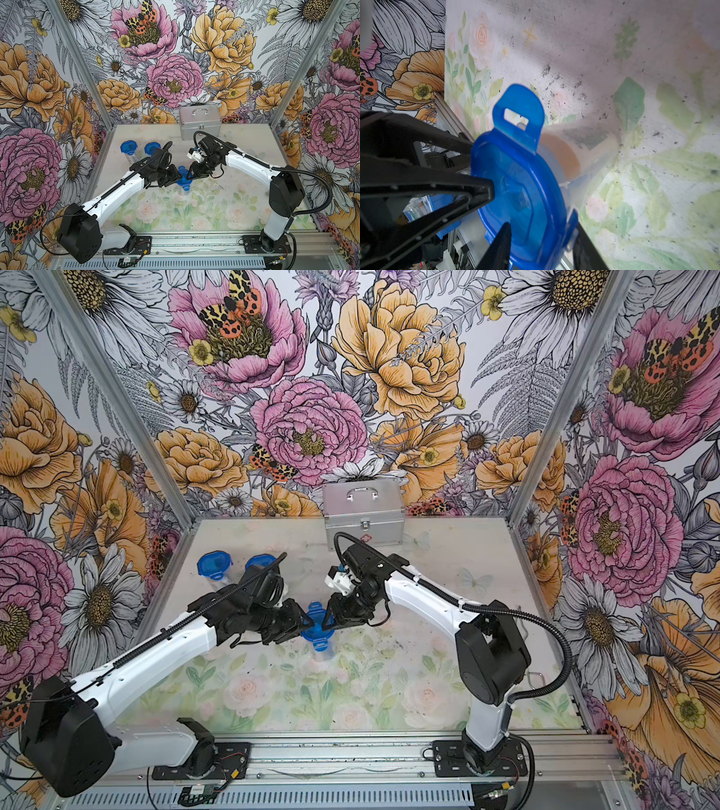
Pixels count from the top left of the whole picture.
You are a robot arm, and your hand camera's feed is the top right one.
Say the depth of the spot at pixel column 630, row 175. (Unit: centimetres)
18.2 centimetres
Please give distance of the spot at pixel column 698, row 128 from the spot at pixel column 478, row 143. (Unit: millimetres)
191 millimetres
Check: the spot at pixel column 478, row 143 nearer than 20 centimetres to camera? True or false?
true
